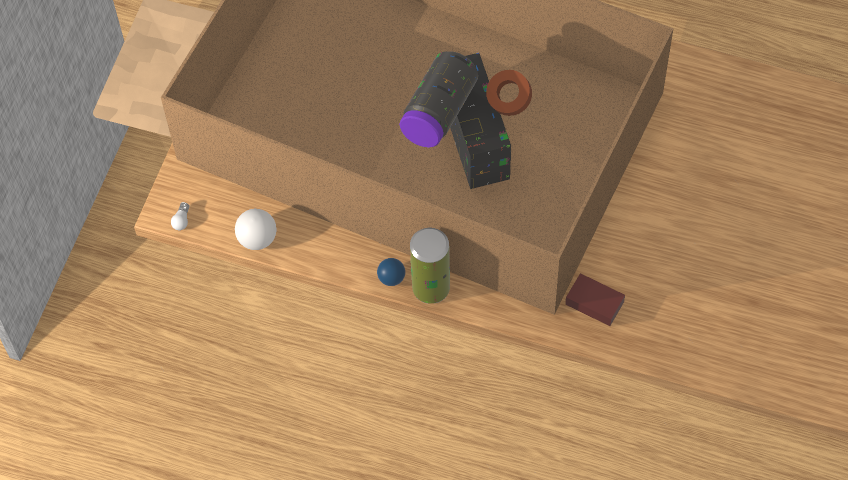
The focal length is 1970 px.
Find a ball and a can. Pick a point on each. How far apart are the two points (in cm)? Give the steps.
Ball: at (255, 229), depth ≈ 276.0 cm
Can: at (430, 265), depth ≈ 265.3 cm
Gap in the image plane ≈ 24.9 cm
Depth gap = 276.0 - 265.3 = 10.7 cm
Straight-line distance = sqrt(gap in the image plane^2 + depth gap^2) = sqrt(24.9^2 + 10.7^2) = 27.1 cm
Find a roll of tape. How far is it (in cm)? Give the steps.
Position in the image: (496, 89)
Opposite edges: (493, 76), (525, 108)
Apparent size = sqrt((525 - 493)^2 + (108 - 76)^2) = 45 px
Actual size ≈ 6.5 cm
Depth = focal length * actual size / apparent size = 1970 * 6.5 / 45 = 284.6 cm
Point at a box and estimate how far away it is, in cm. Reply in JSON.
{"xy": [481, 135], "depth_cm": 277.1}
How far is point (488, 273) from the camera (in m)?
2.733
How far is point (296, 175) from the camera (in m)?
2.744
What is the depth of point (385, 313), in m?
3.486
